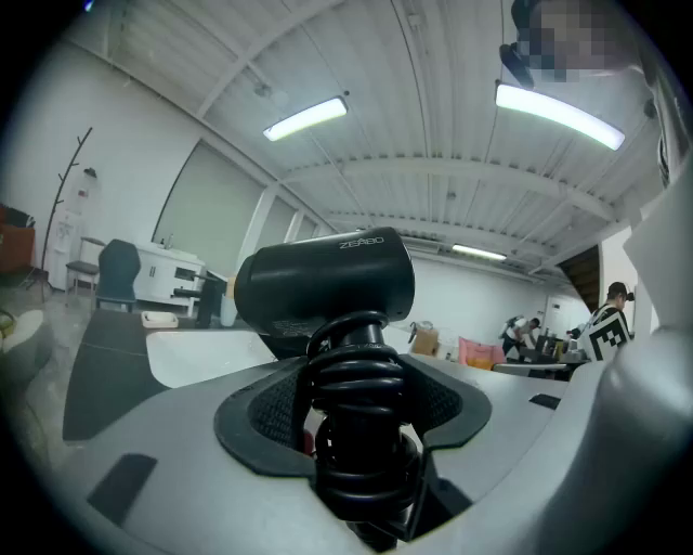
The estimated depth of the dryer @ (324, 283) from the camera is 10 cm.
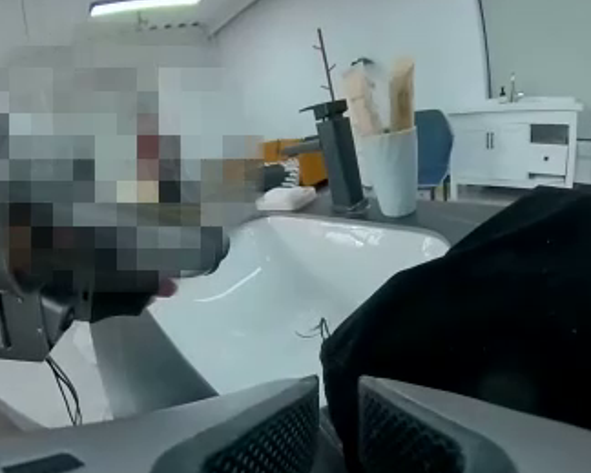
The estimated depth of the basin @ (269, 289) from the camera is 50 cm.
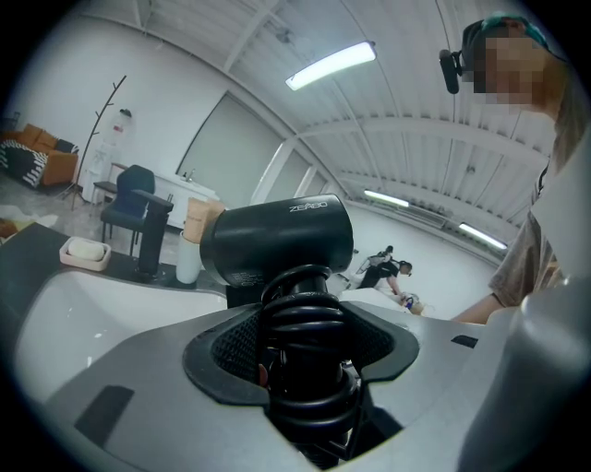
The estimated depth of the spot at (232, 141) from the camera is 220 cm.
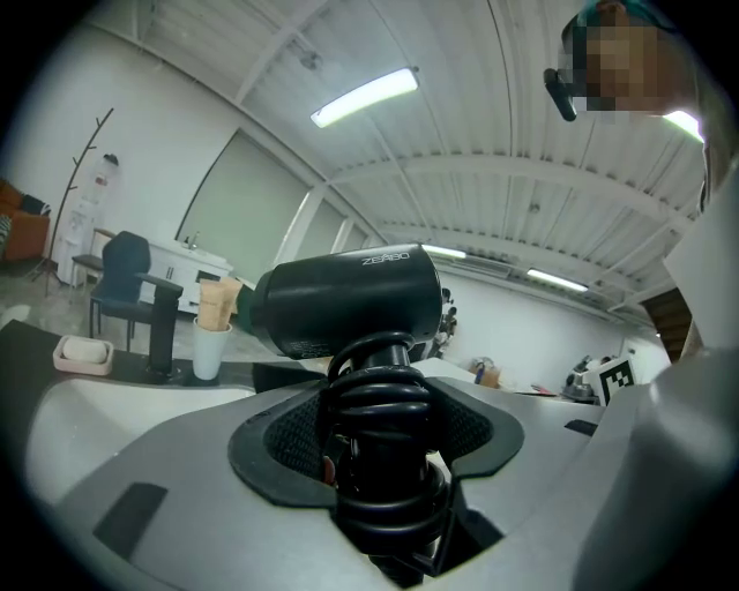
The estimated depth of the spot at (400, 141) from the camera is 171 cm.
